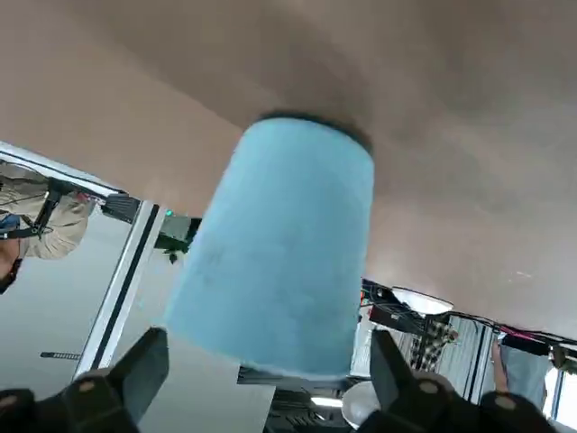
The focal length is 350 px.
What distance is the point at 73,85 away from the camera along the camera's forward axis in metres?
0.176

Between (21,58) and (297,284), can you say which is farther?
(21,58)

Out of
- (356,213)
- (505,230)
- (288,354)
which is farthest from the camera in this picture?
(505,230)

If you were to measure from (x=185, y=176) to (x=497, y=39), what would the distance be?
27.3 cm

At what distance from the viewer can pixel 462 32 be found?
7.3 cm

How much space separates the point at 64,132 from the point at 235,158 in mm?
233

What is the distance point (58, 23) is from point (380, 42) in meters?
0.112

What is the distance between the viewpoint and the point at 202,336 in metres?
0.103

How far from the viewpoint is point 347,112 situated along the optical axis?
0.393 feet

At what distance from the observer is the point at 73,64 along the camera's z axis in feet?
0.496

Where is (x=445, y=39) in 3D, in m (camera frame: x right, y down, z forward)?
(0.034, -0.040, 0.076)

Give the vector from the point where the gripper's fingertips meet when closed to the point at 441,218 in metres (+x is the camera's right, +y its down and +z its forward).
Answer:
(0.096, -0.052, 0.046)

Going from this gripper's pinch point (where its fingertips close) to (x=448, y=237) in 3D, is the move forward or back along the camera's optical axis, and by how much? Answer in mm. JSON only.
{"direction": "forward", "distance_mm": 82}

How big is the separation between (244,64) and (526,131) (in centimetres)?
8.6

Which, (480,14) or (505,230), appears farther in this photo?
(505,230)

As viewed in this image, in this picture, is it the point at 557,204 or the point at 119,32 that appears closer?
the point at 119,32

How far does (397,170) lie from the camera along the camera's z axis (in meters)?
0.155

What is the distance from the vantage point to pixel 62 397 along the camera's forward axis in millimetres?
93

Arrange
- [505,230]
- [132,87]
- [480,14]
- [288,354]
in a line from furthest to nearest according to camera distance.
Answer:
[505,230]
[132,87]
[288,354]
[480,14]

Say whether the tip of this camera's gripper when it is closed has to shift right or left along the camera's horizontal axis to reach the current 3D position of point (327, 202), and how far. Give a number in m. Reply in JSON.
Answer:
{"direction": "right", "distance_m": 0.021}

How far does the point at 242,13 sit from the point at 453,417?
0.117 meters

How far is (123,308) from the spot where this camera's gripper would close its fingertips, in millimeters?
476

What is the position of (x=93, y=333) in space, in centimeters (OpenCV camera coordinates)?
(-30.7, 17.4, 54.1)

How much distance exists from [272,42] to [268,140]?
0.038m

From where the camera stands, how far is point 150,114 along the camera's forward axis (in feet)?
0.599

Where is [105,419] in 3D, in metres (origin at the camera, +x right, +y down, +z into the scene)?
(-0.040, 0.043, 0.076)

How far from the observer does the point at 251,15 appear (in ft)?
0.288
